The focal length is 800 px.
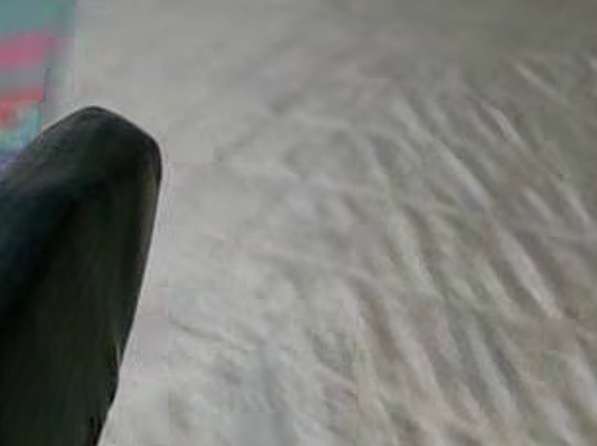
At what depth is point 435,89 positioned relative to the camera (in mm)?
844

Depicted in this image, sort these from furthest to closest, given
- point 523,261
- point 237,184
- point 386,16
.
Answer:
point 386,16 > point 237,184 > point 523,261

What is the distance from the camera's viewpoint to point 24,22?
3.916ft

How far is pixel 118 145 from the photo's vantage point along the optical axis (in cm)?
9.2

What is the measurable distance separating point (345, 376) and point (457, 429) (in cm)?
8.8

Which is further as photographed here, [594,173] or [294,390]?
[594,173]

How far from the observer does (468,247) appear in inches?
25.21

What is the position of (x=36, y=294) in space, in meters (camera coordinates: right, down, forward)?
(-0.021, 0.006, 0.068)

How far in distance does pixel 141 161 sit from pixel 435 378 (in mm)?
478

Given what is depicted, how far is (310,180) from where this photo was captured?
75.6cm

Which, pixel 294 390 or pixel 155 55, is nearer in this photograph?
pixel 294 390

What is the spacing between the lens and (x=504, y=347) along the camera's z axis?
1.826 ft

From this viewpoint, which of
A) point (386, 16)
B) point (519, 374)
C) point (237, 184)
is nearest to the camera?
point (519, 374)

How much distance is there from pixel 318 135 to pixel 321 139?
0.01 m

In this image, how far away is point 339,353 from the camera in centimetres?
58.3

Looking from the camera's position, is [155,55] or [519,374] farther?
[155,55]

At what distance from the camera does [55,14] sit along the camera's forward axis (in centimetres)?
119.8

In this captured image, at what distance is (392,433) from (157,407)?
0.550ft

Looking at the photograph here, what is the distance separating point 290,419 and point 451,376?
0.11 meters

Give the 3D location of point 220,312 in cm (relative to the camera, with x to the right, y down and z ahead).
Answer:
(-6.1, 6.8, 64.3)

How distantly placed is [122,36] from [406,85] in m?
0.46

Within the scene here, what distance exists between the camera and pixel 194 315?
0.65 m

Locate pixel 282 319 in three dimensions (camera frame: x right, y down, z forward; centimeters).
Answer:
(-1.1, 7.2, 62.1)
